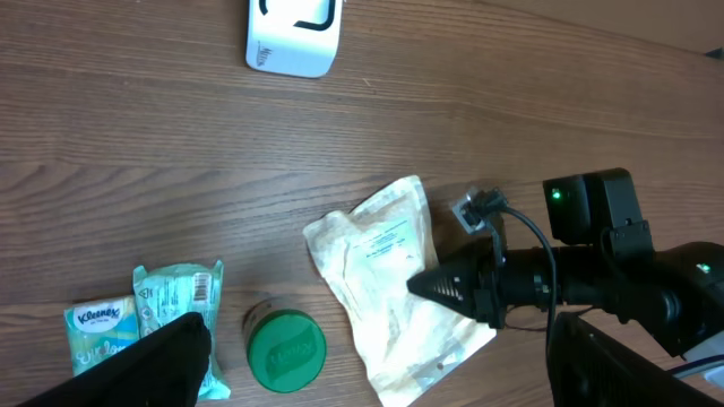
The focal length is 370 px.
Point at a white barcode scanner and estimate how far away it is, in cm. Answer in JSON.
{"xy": [292, 41], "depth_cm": 35.5}
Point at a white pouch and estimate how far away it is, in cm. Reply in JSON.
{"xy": [370, 243], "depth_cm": 39.6}
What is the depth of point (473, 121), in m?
0.497
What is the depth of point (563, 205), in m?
0.337
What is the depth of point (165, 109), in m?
0.365
